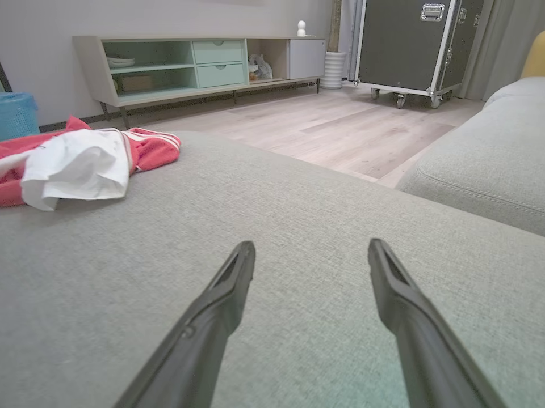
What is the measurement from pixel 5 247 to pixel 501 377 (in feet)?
1.151

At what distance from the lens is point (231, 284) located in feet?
0.272

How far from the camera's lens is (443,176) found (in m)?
0.429

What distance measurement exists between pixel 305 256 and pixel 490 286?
127mm

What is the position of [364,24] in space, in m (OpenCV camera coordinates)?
(0.762, -1.489, 2.321)

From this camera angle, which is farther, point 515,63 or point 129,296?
point 515,63

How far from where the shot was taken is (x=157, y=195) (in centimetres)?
29.7

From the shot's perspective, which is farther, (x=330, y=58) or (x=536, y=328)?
(x=330, y=58)

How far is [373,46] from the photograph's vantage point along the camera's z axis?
2345mm

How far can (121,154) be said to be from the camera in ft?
1.029

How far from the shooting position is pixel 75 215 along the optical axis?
271mm

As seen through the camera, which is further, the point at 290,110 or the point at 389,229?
the point at 290,110

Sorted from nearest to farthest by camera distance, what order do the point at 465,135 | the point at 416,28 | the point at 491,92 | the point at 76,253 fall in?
the point at 76,253 < the point at 465,135 < the point at 416,28 < the point at 491,92

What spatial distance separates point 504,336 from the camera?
0.432 feet

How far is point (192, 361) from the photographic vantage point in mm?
64

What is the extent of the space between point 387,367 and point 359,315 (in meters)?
0.032

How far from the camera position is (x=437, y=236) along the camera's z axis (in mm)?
218

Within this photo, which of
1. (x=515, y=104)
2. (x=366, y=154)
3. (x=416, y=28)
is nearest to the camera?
(x=515, y=104)

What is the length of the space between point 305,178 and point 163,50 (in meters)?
2.221

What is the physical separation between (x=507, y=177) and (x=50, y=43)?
7.562 ft

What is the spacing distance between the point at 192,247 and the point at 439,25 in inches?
99.51

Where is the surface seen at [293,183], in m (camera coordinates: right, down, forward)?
(0.024, -0.023, 0.317)

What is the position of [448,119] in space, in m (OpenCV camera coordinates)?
(1.356, -0.659, 2.056)
